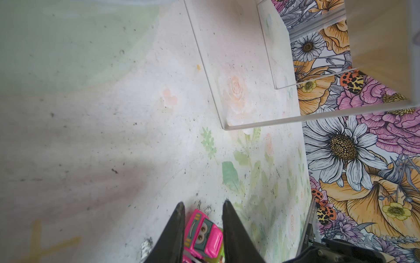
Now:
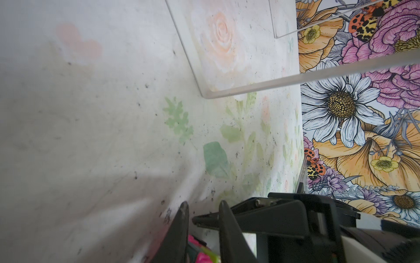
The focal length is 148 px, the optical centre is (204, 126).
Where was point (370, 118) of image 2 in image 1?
[373, 161]
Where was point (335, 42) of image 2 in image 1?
[330, 92]
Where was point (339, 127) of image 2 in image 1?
[344, 169]
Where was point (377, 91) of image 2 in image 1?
[375, 136]
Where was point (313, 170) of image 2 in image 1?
[323, 214]
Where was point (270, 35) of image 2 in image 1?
[271, 87]
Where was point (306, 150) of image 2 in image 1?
[313, 190]
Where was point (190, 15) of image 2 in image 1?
[218, 80]
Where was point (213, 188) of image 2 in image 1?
[227, 197]
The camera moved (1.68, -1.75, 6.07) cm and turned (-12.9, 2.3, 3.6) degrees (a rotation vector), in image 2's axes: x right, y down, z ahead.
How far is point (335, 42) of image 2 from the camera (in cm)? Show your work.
Match in image 1: (330, 92)
Lens distortion: small, but non-square pixels can throw off triangulation
Estimated depth ~ 56.4 cm
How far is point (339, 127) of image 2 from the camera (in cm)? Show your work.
Match in image 1: (344, 169)
Lens distortion: small
Without the rotation = (344, 169) rotated by (12.9, -2.3, -3.6) degrees = (330, 126)
Shift in x = 330 - 339 = -9 px, too small to triangulate
Estimated depth ~ 61.8 cm
